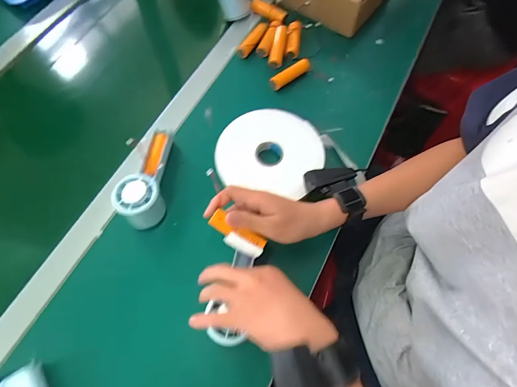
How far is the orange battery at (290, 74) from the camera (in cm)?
55.5
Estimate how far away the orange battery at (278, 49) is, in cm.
56.0
